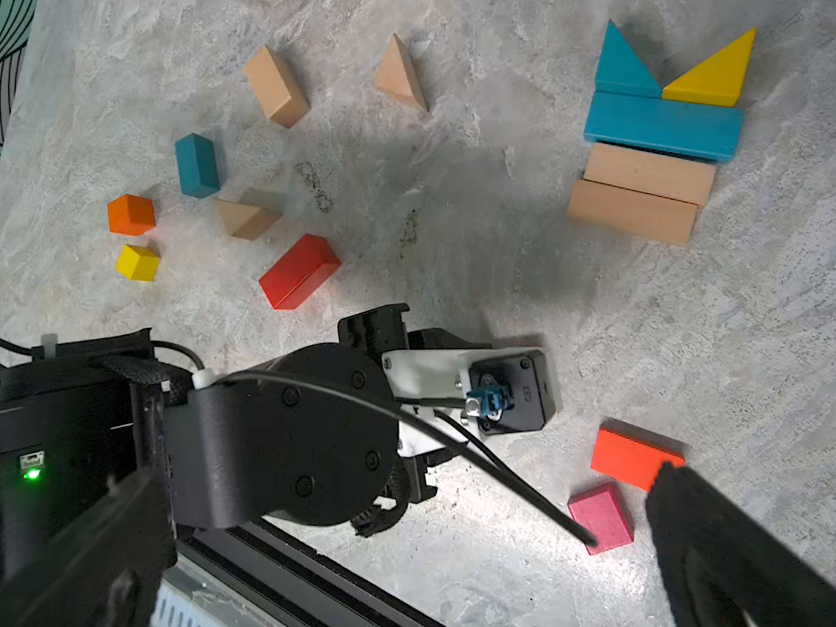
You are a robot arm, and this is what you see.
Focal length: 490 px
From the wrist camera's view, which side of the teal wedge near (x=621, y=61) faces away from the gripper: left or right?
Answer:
right
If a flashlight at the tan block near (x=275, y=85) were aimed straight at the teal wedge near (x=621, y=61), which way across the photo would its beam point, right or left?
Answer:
right
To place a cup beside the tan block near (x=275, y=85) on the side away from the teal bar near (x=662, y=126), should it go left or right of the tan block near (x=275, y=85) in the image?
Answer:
left
